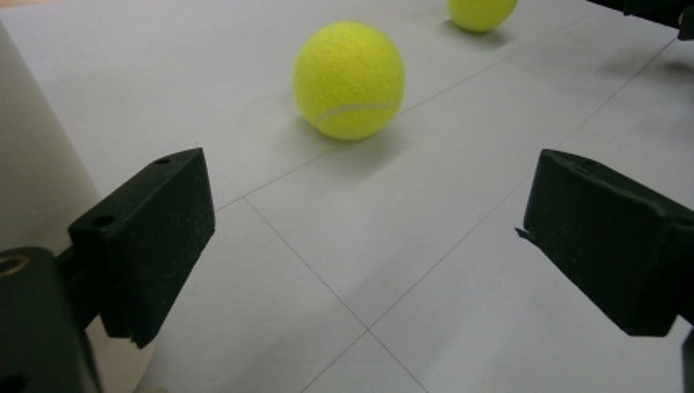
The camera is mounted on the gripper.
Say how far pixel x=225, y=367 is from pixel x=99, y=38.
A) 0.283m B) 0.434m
A)
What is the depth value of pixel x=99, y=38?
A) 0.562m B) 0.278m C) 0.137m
B)
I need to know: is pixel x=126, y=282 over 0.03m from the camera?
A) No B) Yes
B)
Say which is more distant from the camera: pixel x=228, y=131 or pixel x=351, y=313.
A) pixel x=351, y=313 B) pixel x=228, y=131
B)
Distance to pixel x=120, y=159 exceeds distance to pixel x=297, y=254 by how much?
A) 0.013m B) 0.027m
B)
